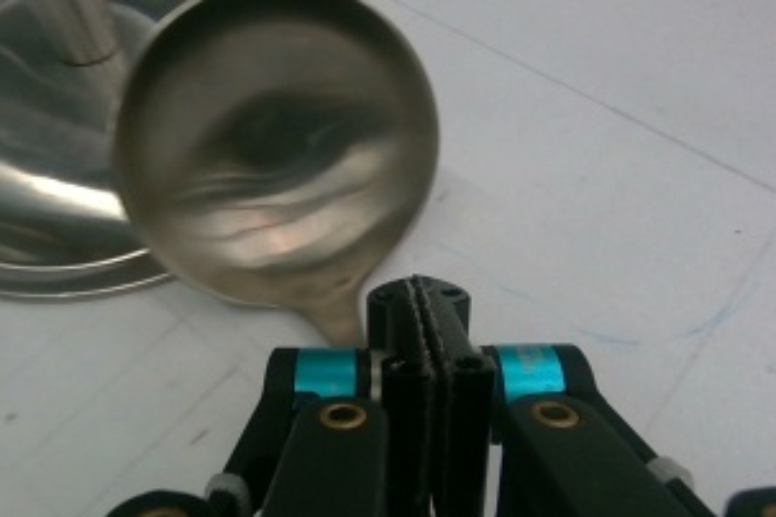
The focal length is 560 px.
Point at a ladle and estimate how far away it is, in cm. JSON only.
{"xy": [277, 126], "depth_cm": 10.4}
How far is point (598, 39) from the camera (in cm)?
17.6
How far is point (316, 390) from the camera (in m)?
0.080
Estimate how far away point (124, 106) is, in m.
0.095
